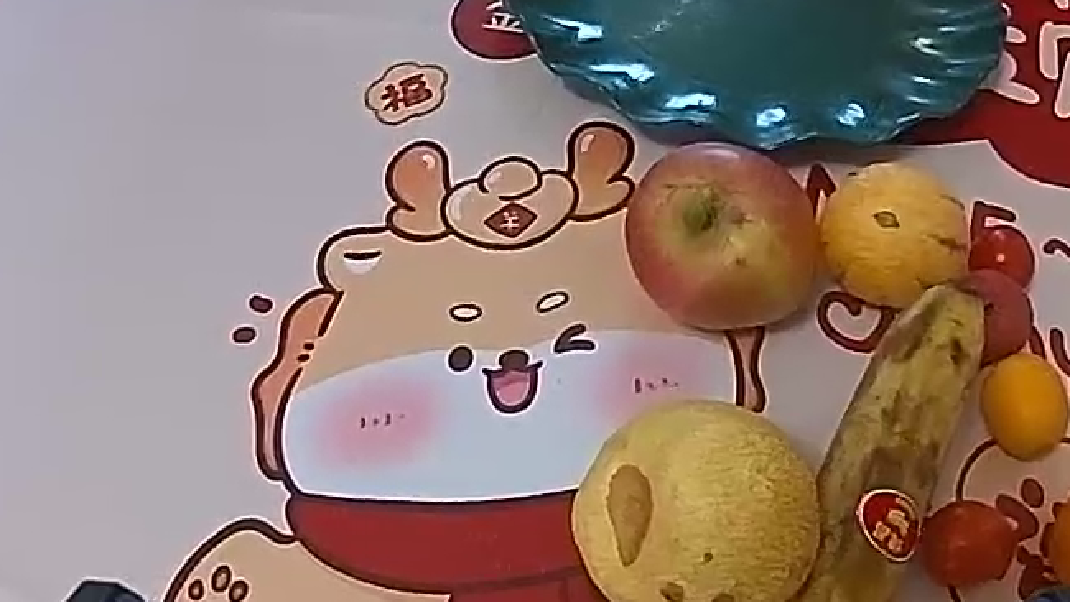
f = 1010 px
Moving the spotted banana seen at (883, 509) horizontally to reach the red apple seen at (718, 237): right or left?
Left
Given a maximum jaw aperture of 15 cm, is the red apple seen at (718, 237) too wide to be grasped between the jaws?
No
To reach the yellow pear seen at (697, 517), which way would the small yellow fruit seen at (893, 227) need to slide across the image, right or left?
Left
What 3D move in camera directions (left/right, up/down, forward/back) takes the empty dark green scalloped plate seen at (749, 5) to the position of the red apple seen at (718, 237)? Answer in centimeters.
3.6 cm left / 11.9 cm down / 13.2 cm back
Does sliding the spotted banana seen at (883, 509) across to the empty dark green scalloped plate seen at (749, 5) bring it closer to the camera or take it farther from the camera?
Farther
To place the kumquat seen at (1026, 407) at the red apple seen at (718, 237), would a person move it down or up in the picture?
Up
